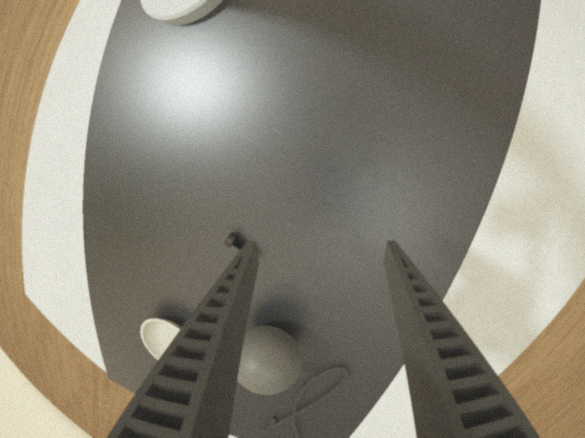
### how much further is the bowl seen at (x=158, y=335) than the ball seen at (x=269, y=360) from the cam
(Unit: cm) Leave out the unit.
8.5

### What distance separates the bolt seen at (x=234, y=241) from the camera? (Unit: cm) Leave out the unit.
24.0

### What's the depth of pixel (x=476, y=330) in this frame? (Unit: cm) Leave out the unit.
24.0

